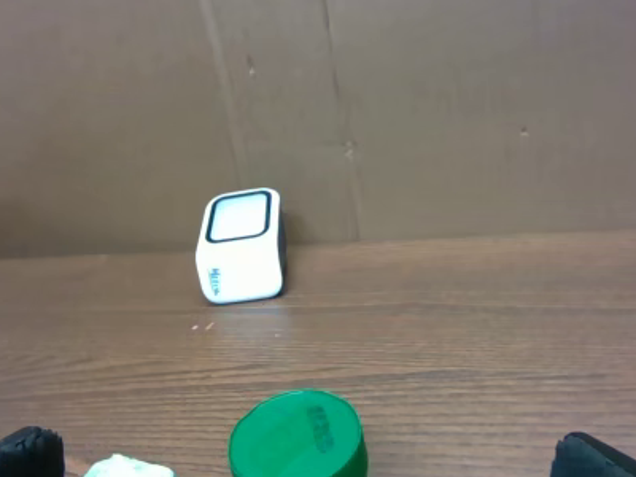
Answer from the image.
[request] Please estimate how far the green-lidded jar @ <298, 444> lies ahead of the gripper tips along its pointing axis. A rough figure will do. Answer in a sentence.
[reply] The remaining forward travel before the fingers are even with the green-lidded jar @ <298, 444> is 11 cm.
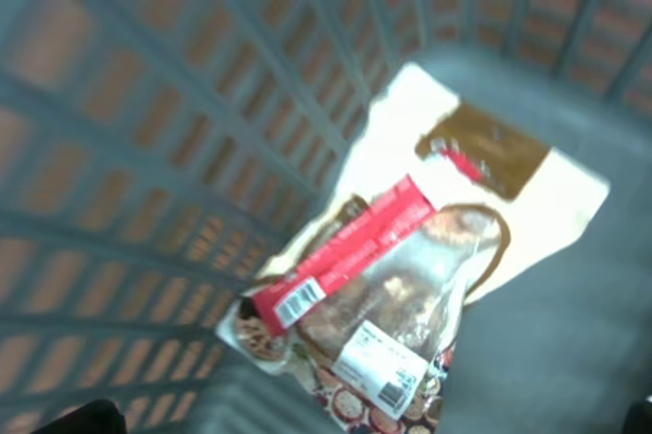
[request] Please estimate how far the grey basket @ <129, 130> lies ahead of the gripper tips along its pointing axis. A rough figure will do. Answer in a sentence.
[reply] The remaining forward travel before the fingers are even with the grey basket @ <129, 130> is 10 cm.
